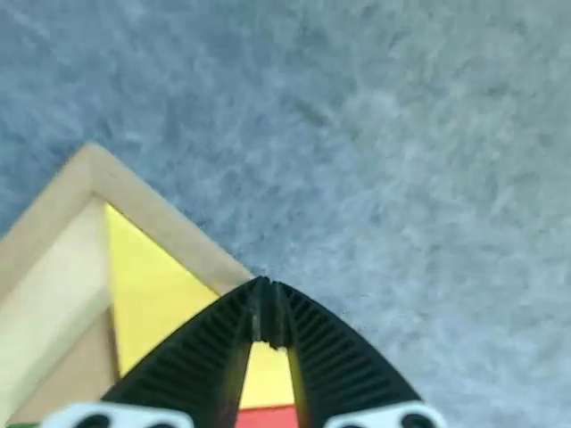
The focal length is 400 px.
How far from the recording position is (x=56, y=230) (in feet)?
0.390

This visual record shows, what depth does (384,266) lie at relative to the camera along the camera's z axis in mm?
135

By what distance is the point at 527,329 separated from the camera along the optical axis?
0.470 ft

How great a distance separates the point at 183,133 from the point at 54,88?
0.125 feet

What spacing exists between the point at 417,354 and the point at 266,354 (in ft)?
0.178

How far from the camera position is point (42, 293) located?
0.125 m

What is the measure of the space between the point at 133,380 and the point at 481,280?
0.112m

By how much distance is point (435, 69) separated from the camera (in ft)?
0.412

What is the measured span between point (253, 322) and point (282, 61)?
7.7cm

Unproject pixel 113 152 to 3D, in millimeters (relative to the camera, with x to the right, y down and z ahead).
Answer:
(-55, -19, 122)

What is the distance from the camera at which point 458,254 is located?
0.447ft

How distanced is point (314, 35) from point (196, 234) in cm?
6.9

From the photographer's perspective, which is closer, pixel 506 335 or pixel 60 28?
pixel 60 28

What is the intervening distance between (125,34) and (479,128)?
0.366 ft

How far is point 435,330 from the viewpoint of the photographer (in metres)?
0.140

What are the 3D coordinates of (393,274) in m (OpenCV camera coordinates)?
(0.033, 0.020, 0.136)

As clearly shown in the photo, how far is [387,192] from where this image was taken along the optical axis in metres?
0.131

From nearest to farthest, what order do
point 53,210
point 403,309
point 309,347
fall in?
point 309,347
point 53,210
point 403,309

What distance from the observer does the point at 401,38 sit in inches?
4.84

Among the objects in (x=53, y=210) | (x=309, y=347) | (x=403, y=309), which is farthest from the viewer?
(x=403, y=309)

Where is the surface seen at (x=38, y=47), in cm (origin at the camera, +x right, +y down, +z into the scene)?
(-7.4, -4.8, 11.5)

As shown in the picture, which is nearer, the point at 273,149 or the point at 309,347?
the point at 309,347
